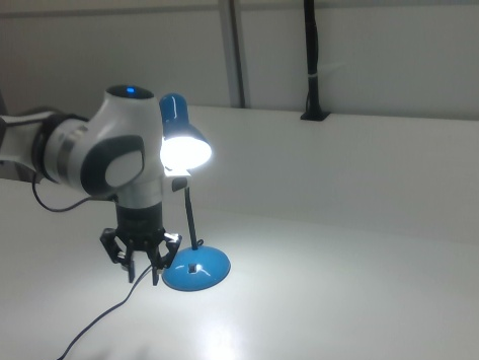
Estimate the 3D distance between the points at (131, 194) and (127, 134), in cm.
11.2
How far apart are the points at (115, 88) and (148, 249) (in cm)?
28.0
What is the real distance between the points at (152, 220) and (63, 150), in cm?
20.4
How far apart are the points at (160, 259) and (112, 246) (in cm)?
8.4
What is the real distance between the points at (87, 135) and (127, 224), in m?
0.193
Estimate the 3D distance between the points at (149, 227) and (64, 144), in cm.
21.2
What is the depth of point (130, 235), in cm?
102.4
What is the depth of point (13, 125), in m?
0.829
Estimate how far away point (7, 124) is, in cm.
81.9
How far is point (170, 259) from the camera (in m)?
1.041
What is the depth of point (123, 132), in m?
0.850
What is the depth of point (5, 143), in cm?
82.4
